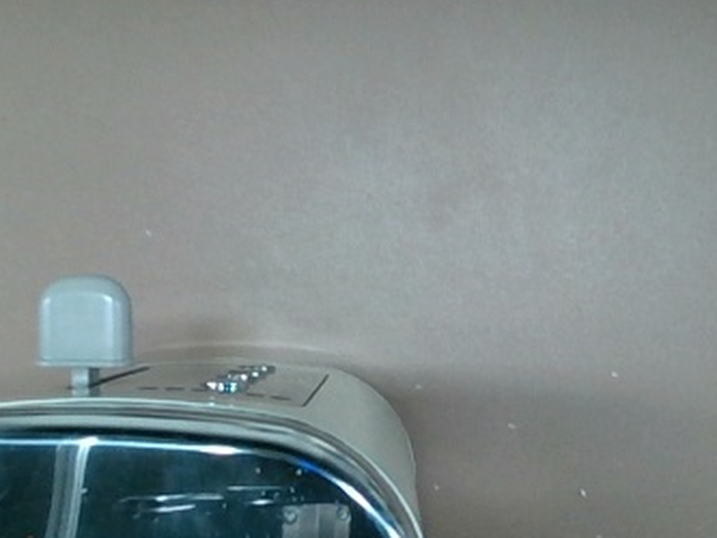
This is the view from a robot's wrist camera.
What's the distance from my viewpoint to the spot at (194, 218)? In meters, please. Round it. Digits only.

0.37

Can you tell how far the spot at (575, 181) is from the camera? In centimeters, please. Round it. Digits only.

37

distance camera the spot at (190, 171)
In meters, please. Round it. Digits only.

0.37

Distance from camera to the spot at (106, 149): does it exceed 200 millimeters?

Yes.

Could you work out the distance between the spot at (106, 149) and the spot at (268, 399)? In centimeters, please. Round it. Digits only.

20

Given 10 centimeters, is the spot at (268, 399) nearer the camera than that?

No.

